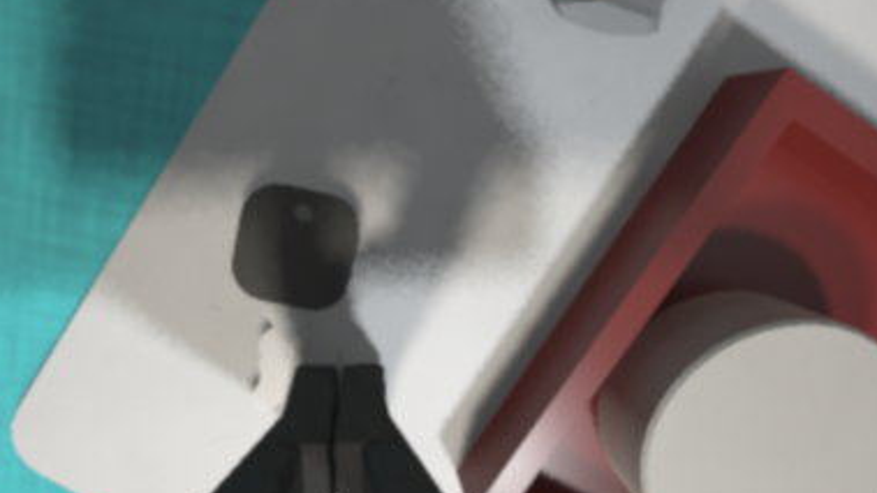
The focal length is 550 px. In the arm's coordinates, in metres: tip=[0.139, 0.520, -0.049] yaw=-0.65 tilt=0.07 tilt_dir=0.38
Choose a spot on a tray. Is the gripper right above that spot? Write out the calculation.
Tray: pixel (834, 255)
Going straight down, the gripper lands at: (341, 401)
Error right in the image ≈ 0.110 m
Error up in the image ≈ 0.034 m
Image right, in the arm's axes = (cos(yaw), sin(yaw)) = (cos(-0.65), sin(-0.65)) = (0.796, -0.605)
Image up, in the arm's axes = (-sin(yaw), cos(yaw)) = (0.605, 0.796)
Move = error right * image right + error up * image up = 0.110 * (0.796, -0.605) + 0.034 * (0.605, 0.796) = (0.108, -0.039) m
Target = tip + move = (0.139, 0.520) + (0.108, -0.039) = (0.247, 0.481) m
Length of the move = sqrt(0.108^2 + (-0.039)^2) = 0.115 m
Lined up (within 0.02 m)? 0.115 >= 0.02, so no
